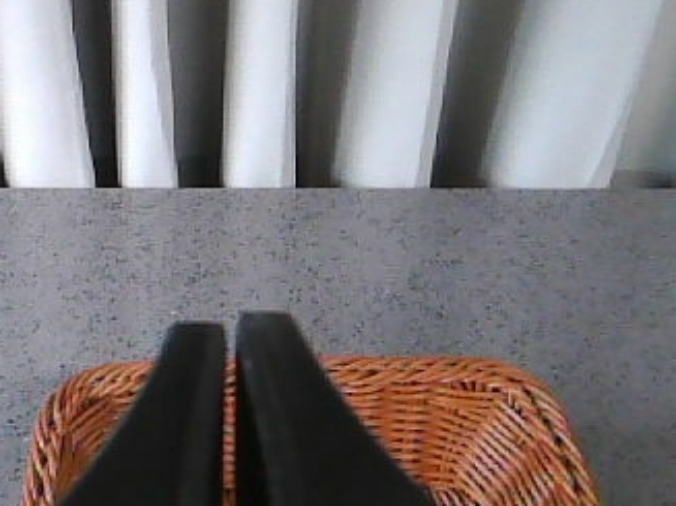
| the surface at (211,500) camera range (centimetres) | 8 |
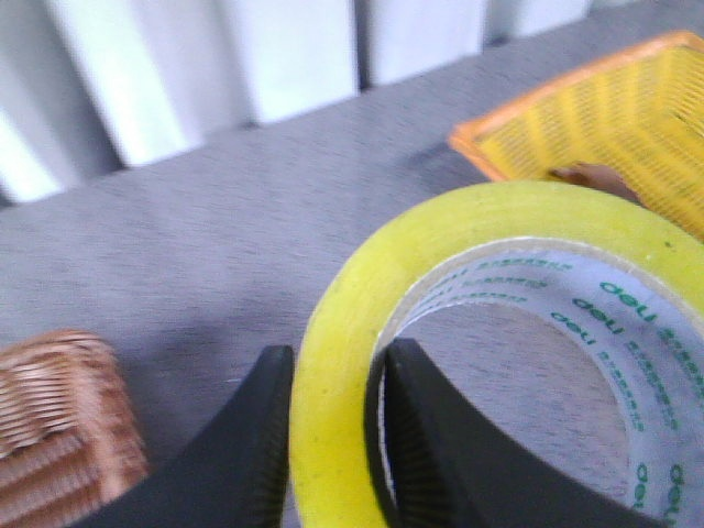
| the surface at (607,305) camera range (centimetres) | 13 |
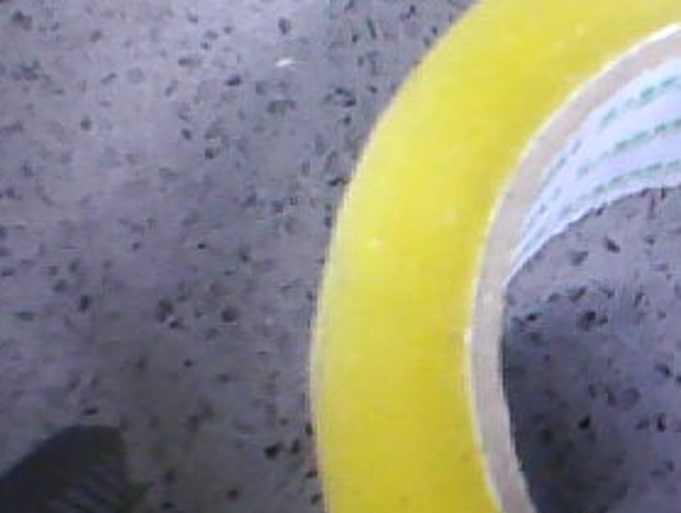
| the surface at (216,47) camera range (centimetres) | 18 |
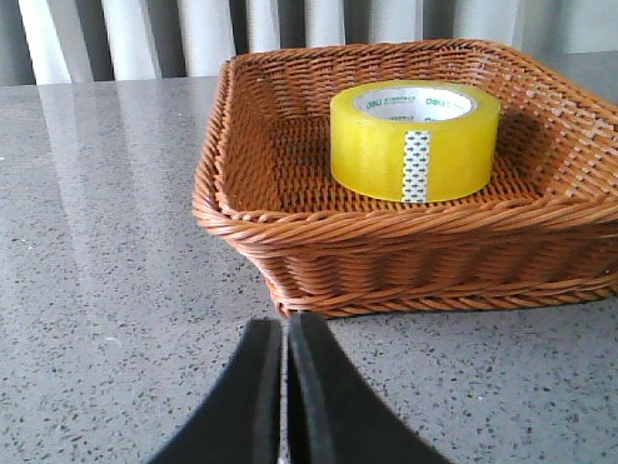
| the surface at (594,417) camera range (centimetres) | 25 |
